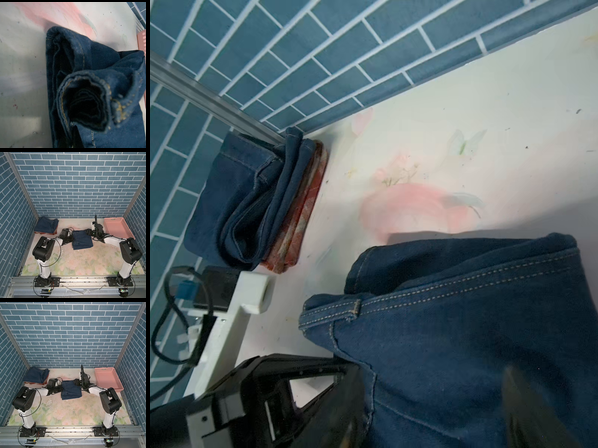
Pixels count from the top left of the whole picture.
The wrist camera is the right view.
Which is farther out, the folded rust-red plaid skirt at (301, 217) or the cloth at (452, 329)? folded rust-red plaid skirt
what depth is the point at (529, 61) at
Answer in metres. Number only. 0.237
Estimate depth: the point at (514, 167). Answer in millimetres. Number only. 210
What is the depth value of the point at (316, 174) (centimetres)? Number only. 46.0
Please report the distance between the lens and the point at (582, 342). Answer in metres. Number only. 0.116
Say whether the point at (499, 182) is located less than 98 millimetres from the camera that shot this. No.
